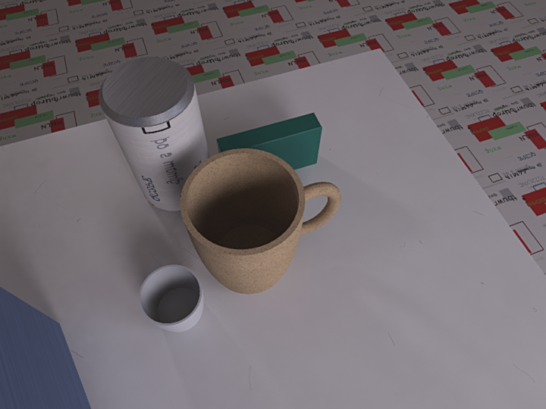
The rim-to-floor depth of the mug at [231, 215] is 9.4 centimetres.
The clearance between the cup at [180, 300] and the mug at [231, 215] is 0.9 centimetres.
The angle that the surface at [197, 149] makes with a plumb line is 0 deg.
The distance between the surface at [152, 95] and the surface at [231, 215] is 11.8 centimetres.
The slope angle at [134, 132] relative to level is 90 deg.
